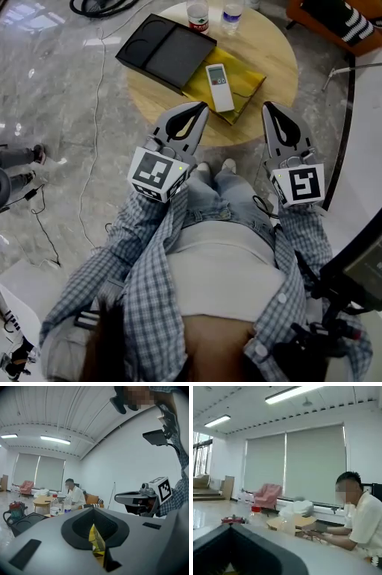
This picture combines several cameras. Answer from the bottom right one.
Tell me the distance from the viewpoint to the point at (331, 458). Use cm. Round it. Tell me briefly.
Along the camera's viewing axis, the point at (331, 458) is 373 cm out.
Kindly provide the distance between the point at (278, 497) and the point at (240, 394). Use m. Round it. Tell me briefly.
Between the point at (278, 497) and the point at (240, 394), the distance is 3.06 m.
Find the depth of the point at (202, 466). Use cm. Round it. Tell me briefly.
The distance between the lens and the point at (202, 466) is 419 cm.
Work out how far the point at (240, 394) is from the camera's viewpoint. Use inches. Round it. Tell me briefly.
Seen from the camera, the point at (240, 394) lies at a depth of 93 in.
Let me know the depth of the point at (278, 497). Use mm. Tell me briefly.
Looking through the camera, the point at (278, 497) is about 4226 mm away.
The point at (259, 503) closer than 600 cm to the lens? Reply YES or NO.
YES
